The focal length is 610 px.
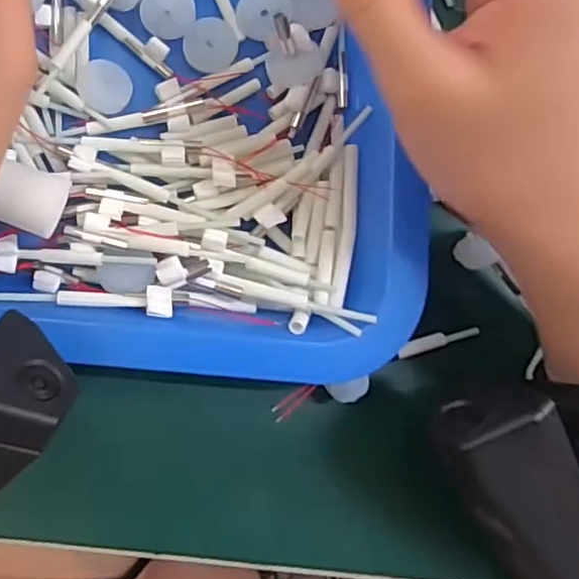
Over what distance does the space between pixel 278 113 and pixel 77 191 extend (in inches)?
3.26

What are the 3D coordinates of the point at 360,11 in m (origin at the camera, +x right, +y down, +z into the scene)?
(0.020, -0.078, 0.167)

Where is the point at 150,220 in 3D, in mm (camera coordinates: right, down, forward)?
(-50, -25, 214)

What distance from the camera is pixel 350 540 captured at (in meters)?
0.232

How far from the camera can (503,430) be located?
19.5cm

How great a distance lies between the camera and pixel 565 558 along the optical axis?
0.695 ft

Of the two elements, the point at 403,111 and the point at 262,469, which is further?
the point at 262,469

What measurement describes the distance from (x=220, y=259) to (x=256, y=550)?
0.097 m

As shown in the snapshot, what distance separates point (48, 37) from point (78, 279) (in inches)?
3.68

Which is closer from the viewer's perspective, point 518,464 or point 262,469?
point 518,464

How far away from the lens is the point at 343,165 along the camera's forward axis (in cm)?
23.0

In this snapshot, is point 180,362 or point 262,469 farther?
point 262,469

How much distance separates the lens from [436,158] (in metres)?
0.184

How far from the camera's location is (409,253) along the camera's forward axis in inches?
8.66

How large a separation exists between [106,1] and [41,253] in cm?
9.7

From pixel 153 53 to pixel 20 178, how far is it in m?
0.075

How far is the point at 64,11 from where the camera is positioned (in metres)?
0.205

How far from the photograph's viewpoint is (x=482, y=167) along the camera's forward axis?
0.584ft

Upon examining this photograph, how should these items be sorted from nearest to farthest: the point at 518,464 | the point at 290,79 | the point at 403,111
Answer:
the point at 403,111
the point at 518,464
the point at 290,79

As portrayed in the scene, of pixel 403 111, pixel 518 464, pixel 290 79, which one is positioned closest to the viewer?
pixel 403 111

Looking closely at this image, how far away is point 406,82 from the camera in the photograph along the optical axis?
0.170 m

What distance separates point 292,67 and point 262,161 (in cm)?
3.8

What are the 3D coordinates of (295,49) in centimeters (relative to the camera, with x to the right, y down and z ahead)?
(0.2, -9.0, 22.2)
